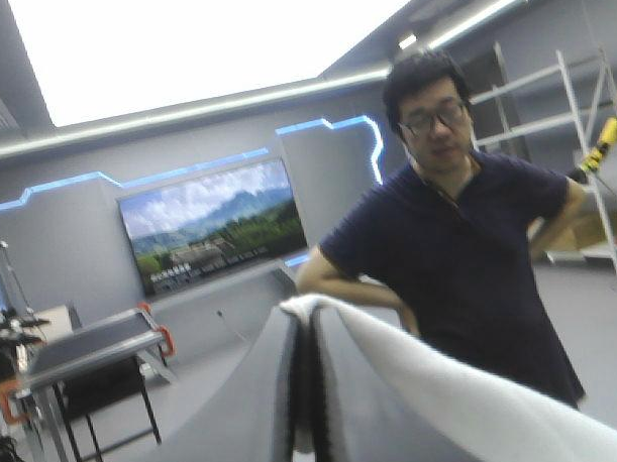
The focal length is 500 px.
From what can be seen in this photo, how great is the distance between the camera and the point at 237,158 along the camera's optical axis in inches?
162.42

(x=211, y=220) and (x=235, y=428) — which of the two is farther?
(x=211, y=220)

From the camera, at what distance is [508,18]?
4142 millimetres

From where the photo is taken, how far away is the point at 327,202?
4.425m

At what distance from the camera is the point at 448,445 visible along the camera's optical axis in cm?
6.7

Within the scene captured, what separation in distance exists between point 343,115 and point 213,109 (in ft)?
3.916

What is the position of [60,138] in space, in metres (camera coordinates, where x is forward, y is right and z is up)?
(3.691, -1.843, 0.688)

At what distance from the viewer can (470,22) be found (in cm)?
412.8

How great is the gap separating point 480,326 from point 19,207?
3565mm

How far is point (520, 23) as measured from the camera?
4077mm

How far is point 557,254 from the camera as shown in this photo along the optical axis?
418.1cm

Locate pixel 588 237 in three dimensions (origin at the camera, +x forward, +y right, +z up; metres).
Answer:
(3.980, 2.188, -0.048)

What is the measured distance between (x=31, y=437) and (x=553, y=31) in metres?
4.383

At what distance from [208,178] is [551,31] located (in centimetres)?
293.8

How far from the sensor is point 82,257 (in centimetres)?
377.7

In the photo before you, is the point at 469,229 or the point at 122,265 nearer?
the point at 469,229

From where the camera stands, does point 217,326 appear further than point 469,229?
Yes

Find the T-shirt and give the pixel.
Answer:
(438, 387)
